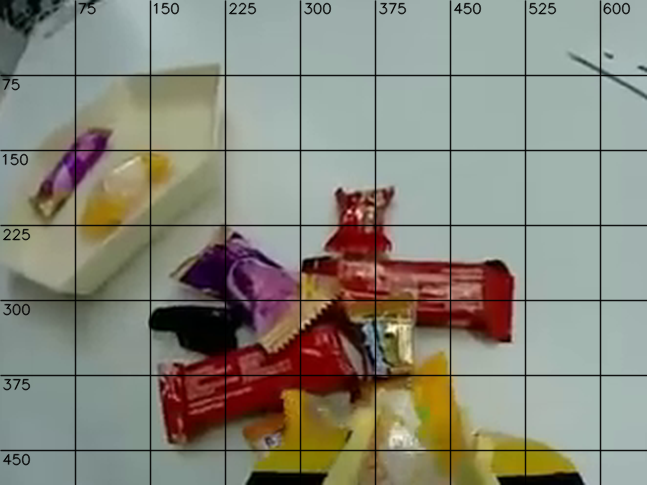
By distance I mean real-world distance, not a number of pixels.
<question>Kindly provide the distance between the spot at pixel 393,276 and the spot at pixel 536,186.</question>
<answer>3.9 inches</answer>
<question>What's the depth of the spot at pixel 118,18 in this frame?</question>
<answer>25.6 inches</answer>
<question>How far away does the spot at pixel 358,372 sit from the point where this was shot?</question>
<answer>6.0 inches</answer>
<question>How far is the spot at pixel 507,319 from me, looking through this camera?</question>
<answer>6.1 inches</answer>
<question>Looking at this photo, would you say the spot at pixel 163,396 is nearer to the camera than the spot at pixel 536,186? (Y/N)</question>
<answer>Y</answer>
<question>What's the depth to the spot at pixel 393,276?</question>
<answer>6.8 inches</answer>
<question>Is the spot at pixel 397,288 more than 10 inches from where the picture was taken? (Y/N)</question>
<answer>N</answer>
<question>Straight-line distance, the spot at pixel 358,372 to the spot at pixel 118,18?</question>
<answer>32.0 inches</answer>
